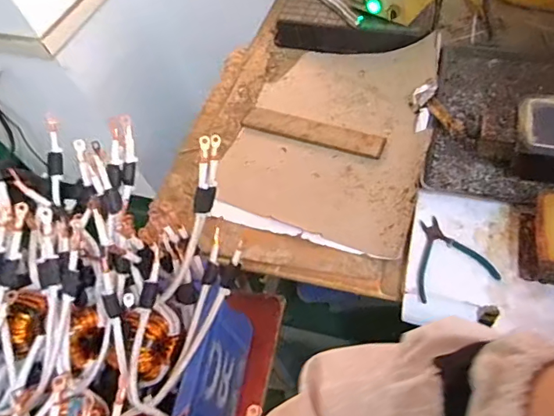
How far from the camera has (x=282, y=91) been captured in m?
1.000

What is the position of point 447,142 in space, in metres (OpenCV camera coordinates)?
(0.324, -0.124, 0.796)

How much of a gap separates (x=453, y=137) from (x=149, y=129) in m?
1.280

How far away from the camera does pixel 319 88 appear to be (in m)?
0.985

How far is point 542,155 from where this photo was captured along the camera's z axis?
0.661m

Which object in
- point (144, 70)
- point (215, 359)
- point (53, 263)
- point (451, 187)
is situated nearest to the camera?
point (53, 263)

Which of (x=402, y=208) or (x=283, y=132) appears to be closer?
(x=402, y=208)

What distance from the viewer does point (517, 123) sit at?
0.701m

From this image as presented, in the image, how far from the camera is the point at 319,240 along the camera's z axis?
773 millimetres

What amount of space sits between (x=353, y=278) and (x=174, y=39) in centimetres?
121.8

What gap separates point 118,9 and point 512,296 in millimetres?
1444

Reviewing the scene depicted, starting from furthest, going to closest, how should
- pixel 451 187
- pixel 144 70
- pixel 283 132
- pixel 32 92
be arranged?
pixel 144 70, pixel 32 92, pixel 283 132, pixel 451 187

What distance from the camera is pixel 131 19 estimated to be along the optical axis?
1548mm

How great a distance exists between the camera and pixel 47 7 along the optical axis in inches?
48.18

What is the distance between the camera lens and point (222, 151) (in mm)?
924

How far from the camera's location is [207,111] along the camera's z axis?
3.245 ft

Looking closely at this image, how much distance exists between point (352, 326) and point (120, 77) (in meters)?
1.165

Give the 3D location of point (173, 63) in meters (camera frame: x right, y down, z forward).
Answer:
(-0.350, -0.510, 1.664)

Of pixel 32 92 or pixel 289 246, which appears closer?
pixel 289 246

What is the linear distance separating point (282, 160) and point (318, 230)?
0.581 feet

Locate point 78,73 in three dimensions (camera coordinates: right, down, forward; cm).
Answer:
(-51.4, -36.0, 131.0)

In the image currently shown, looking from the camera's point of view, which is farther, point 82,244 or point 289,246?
point 289,246

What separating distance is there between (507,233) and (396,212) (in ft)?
0.620
